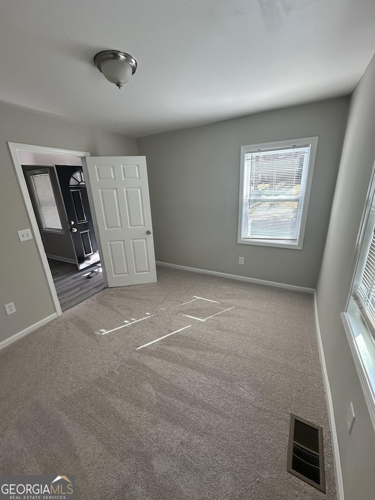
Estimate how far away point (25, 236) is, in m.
2.291
